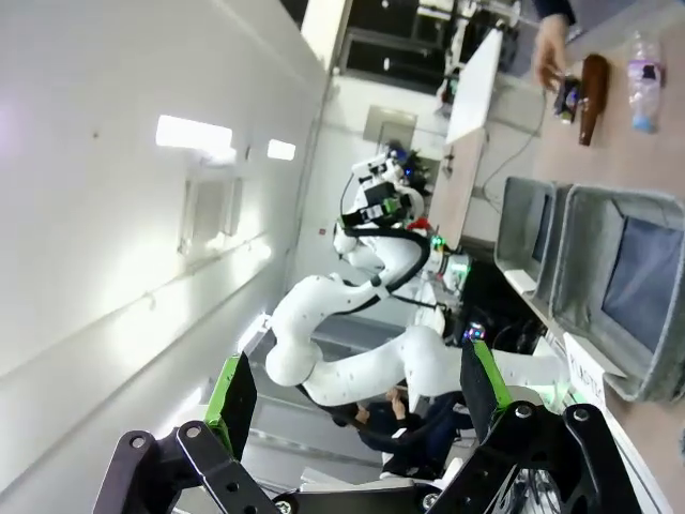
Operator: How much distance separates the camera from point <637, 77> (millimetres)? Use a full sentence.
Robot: From the lens, point <637, 77> is about 460 millimetres away.
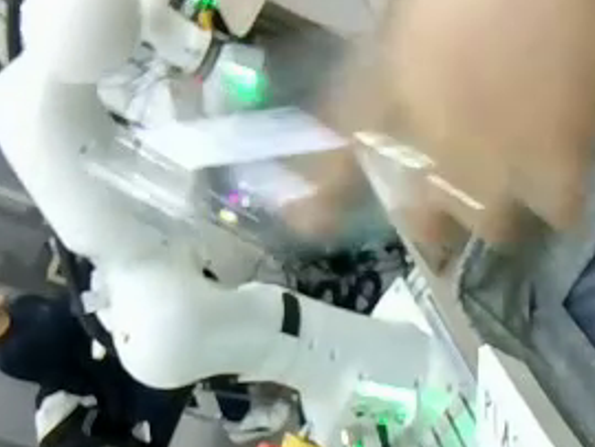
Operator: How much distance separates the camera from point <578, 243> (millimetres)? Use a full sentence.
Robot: From the lens, point <578, 243> is about 586 millimetres away.
